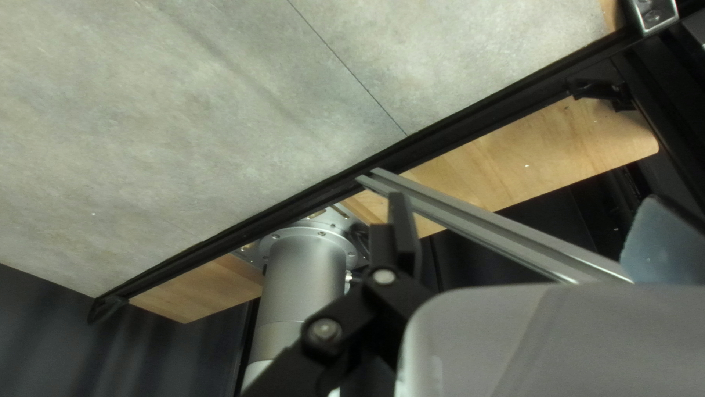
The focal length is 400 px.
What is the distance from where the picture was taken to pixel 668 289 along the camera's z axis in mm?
79

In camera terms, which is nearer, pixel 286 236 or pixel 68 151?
pixel 68 151

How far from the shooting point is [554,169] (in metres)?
0.37

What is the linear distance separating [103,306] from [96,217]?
0.676ft

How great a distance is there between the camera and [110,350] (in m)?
0.69

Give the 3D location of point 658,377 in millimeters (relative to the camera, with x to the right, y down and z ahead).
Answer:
(50, 28, 63)

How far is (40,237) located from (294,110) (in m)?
0.40

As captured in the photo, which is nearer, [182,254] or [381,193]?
[381,193]

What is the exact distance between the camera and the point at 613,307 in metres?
0.08

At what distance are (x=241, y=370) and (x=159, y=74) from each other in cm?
76.3

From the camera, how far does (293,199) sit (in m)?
0.41

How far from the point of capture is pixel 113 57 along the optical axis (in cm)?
29.6

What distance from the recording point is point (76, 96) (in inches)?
12.83

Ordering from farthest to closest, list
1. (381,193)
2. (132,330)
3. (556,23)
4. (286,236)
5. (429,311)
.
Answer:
(132,330) → (286,236) → (381,193) → (556,23) → (429,311)

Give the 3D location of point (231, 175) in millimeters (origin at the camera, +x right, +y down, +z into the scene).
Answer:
(-117, -26, 391)

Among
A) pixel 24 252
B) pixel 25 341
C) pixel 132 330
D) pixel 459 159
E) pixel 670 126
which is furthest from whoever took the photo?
pixel 132 330

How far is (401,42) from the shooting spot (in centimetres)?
27.5

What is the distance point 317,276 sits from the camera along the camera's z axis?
1.441 feet

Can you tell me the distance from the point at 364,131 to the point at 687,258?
0.25 metres

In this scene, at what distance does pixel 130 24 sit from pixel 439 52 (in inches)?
8.55

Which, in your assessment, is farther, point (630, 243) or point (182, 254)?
point (182, 254)

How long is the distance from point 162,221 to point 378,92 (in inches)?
11.92

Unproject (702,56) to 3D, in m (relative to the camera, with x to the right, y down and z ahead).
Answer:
(0.201, -0.083, 0.224)
